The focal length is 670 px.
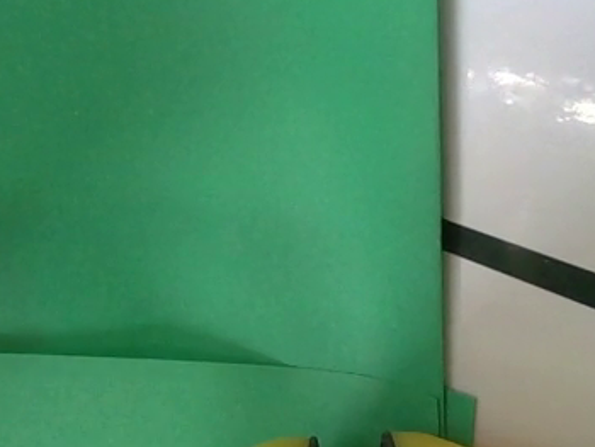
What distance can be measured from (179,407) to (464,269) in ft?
0.172

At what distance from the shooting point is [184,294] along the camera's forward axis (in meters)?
0.108

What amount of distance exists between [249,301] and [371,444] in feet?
0.089

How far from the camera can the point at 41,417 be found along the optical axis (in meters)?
0.122

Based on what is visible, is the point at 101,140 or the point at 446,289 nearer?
the point at 446,289

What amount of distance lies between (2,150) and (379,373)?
0.268 feet

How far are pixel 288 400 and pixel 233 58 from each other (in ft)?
0.165

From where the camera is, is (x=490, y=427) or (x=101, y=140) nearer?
(x=490, y=427)

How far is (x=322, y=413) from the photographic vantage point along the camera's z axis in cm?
9.6

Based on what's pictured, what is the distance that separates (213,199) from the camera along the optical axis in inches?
4.03

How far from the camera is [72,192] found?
4.68 inches

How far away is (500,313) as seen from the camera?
0.270 feet

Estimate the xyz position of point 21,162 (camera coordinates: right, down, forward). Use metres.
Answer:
(-0.050, -0.011, 0.125)

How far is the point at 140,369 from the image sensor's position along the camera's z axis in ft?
0.370

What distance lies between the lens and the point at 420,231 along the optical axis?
0.086 m

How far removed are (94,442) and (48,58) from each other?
0.222ft

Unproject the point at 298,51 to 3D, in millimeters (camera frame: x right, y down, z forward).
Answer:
(0, -23, 92)

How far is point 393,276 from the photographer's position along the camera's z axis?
0.088 meters

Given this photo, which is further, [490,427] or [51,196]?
[51,196]

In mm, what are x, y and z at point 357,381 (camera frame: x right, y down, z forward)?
(8, 22, 92)

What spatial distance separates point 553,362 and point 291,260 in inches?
1.49
